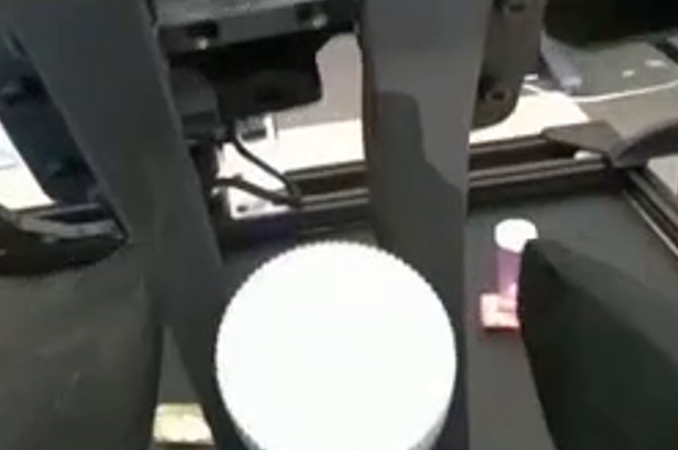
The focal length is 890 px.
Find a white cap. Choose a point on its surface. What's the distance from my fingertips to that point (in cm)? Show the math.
Where the fingertips would meet: at (340, 274), depth ≈ 10.9 cm
White cap: at (339, 349), depth ≈ 10.3 cm
Forward = object depth - fingertip depth = 10.3 - 10.9 = -0.6 cm
Right of the fingertips ≈ -0.1 cm
Down from the fingertips ≈ 0.8 cm
Straight-line distance = √(forward² + right² + down²) = √((-0.6)² + (-0.1)² + 0.8²) = 1.0 cm
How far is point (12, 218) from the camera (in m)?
0.723
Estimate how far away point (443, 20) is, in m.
0.136
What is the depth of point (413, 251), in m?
0.127
